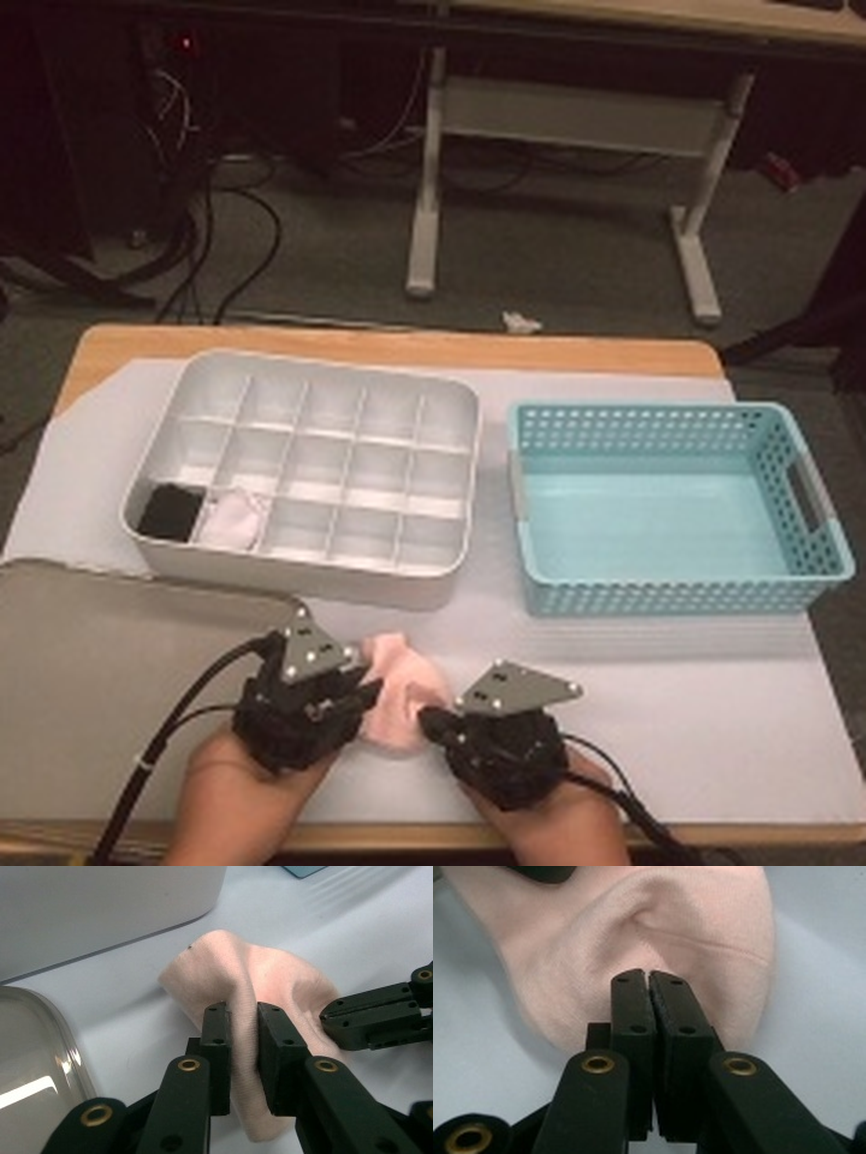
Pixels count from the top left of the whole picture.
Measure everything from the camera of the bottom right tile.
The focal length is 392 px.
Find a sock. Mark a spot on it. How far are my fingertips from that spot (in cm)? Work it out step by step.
Where the fingertips would meet: pixel (644, 1013), depth ≈ 11.2 cm
Sock: pixel (683, 890), depth ≈ 9.2 cm
Forward = object depth - fingertip depth = 9.2 - 11.2 = -2.0 cm
Right of the fingertips ≈ 0.8 cm
Down from the fingertips ≈ -3.0 cm
Distance = √(forward² + right² + down²) = √((-2.0)² + 0.8² + (-3.0)²) = 3.7 cm
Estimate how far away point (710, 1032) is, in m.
0.07
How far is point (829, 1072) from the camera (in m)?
0.10
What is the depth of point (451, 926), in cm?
15.0
